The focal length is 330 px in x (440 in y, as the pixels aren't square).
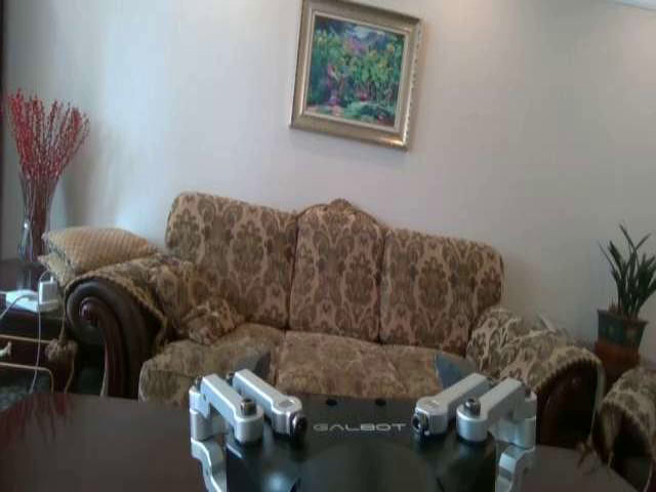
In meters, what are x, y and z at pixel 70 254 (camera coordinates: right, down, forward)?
(-1.298, 0.021, 1.625)

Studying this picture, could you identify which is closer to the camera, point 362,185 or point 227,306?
point 227,306

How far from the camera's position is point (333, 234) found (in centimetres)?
198.8

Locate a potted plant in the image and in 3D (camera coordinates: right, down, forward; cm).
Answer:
[625, 292], at (189.8, 21.3, 216.5)

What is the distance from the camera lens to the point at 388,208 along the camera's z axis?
2.275 meters

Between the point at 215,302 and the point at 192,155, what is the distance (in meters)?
0.907

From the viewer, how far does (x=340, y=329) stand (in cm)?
191.6

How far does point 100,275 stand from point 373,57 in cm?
179.9

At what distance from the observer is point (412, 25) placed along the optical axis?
7.161ft

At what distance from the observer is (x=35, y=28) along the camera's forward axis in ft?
6.725

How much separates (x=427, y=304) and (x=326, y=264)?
2.034 feet

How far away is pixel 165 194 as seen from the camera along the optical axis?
2.163m

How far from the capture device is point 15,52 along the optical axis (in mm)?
2051

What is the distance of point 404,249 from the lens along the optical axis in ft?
6.571

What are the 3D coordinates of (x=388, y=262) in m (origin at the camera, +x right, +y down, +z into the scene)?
(0.332, 0.060, 1.998)

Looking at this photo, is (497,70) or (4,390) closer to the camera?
(4,390)

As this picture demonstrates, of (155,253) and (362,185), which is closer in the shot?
(155,253)

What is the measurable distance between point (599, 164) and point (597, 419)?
1.570 metres
